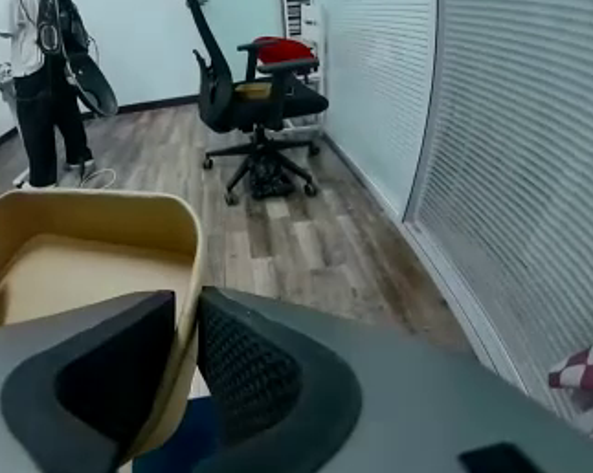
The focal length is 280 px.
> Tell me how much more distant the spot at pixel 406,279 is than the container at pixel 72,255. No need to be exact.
92 cm
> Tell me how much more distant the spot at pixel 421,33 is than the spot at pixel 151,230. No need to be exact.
64 cm
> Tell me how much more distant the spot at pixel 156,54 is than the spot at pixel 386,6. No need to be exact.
114 cm
